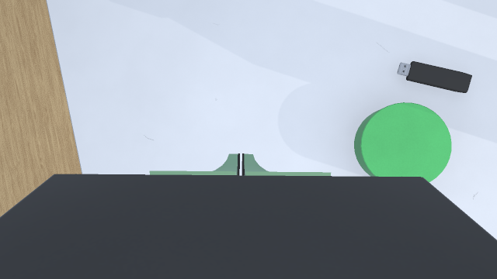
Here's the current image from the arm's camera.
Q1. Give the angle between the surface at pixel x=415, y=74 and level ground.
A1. Approximately 0 degrees

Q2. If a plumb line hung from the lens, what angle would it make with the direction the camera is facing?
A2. Approximately 8 degrees

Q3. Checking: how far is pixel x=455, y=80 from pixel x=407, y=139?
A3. Approximately 2 inches

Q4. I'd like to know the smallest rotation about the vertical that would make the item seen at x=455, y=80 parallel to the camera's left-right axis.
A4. Approximately 16 degrees

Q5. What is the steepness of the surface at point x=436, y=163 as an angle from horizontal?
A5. Approximately 0 degrees

